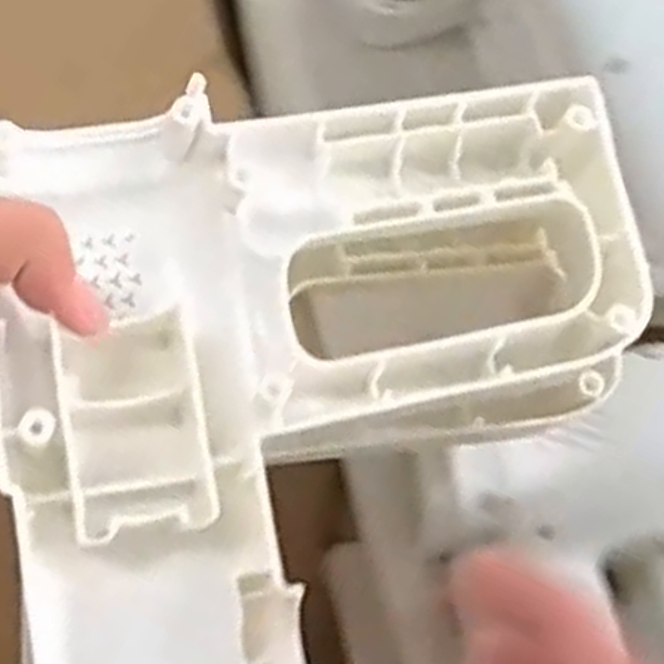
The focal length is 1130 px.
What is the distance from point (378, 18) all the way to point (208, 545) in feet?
1.253

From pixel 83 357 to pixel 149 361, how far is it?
0.018 meters

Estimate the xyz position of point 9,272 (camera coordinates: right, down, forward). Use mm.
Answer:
(-78, -14, 267)

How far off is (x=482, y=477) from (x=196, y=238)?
6.17 inches

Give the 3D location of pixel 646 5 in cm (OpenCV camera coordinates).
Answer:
(13.6, -14.2, 50.1)

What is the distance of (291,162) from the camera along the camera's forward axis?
319mm

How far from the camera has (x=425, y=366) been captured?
30.7cm

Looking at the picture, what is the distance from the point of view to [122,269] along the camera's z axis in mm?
316

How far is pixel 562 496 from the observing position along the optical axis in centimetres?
42.8

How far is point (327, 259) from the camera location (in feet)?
1.116

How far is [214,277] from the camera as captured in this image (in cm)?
31.7

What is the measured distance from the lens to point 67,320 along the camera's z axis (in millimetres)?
281

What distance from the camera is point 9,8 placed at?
0.719m

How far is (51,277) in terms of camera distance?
0.274m

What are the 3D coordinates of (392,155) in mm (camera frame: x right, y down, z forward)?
(17, -51, 331)
